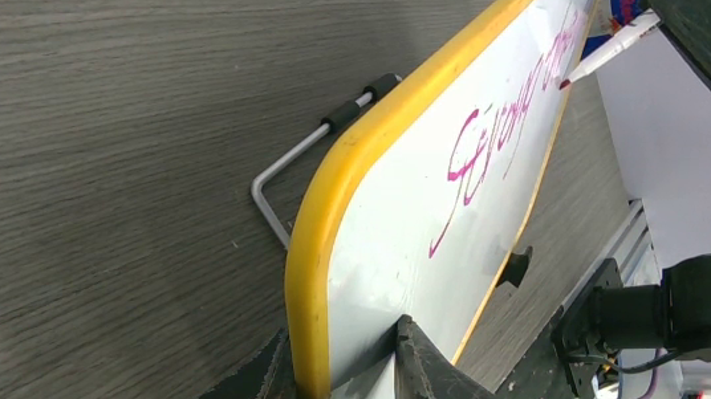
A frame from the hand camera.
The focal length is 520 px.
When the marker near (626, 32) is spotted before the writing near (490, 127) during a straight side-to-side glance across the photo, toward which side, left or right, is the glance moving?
Left

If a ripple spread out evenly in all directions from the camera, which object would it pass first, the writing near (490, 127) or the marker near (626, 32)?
The writing

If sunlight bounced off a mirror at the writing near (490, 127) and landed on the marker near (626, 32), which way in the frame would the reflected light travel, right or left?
Right

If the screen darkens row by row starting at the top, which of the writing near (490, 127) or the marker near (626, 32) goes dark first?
The marker

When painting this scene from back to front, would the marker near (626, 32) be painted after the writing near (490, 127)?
No

